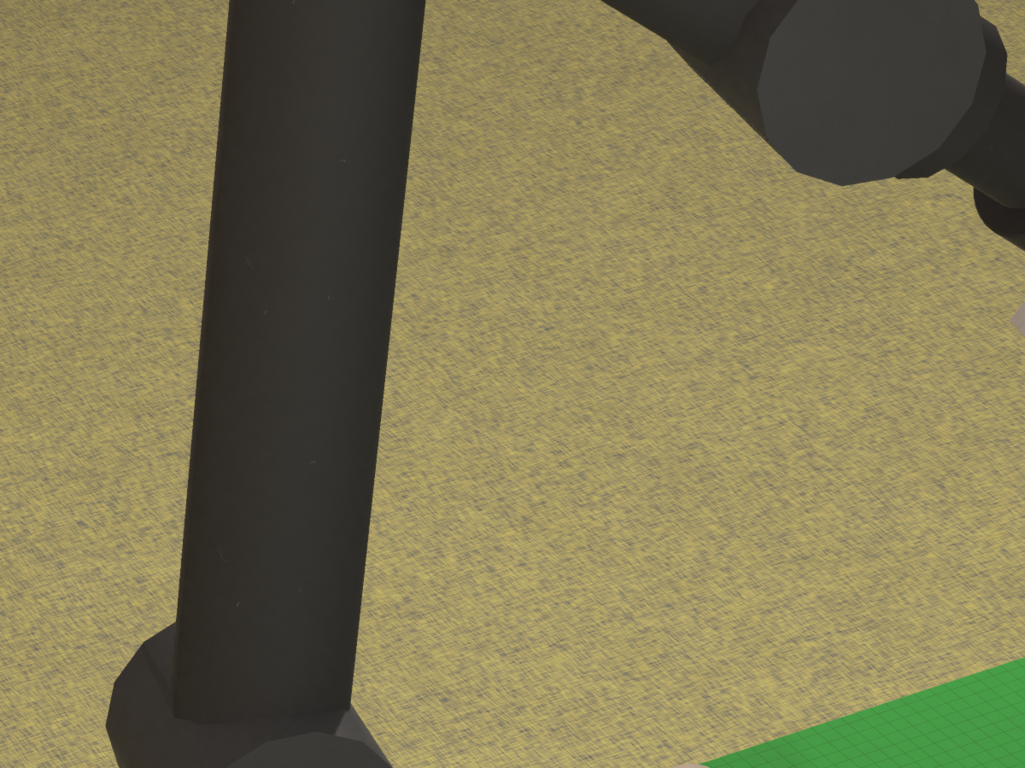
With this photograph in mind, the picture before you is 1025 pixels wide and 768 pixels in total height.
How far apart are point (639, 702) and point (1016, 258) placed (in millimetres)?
879

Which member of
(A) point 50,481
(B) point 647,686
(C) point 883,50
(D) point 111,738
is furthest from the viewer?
(A) point 50,481

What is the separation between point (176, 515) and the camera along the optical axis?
12.270 ft

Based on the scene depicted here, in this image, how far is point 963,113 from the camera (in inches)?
63.83

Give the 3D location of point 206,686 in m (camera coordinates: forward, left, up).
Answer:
(1.685, 0.117, -0.116)

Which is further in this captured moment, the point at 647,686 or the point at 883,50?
the point at 647,686

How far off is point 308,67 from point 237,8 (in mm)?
36

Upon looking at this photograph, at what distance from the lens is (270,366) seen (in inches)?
63.68

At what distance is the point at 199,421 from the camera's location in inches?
65.02

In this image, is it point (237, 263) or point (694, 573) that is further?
point (694, 573)

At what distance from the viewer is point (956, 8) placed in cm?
159.9

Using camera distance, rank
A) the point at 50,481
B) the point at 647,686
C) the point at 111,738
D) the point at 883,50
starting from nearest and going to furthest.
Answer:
1. the point at 883,50
2. the point at 111,738
3. the point at 647,686
4. the point at 50,481

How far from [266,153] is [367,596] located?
6.761 ft

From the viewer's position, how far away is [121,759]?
174.6 centimetres

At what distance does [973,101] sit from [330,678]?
0.33 meters

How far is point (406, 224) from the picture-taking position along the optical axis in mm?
4239

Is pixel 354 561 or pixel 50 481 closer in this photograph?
pixel 354 561

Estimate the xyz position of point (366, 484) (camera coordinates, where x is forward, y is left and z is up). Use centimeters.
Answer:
(166.4, 5.5, -3.8)

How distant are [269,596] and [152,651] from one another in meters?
0.10

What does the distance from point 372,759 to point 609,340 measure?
235.4cm

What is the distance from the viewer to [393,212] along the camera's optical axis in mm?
1610

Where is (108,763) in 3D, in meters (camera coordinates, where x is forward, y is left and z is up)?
(3.403, 0.312, -0.294)

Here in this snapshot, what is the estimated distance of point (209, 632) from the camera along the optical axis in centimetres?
167.5
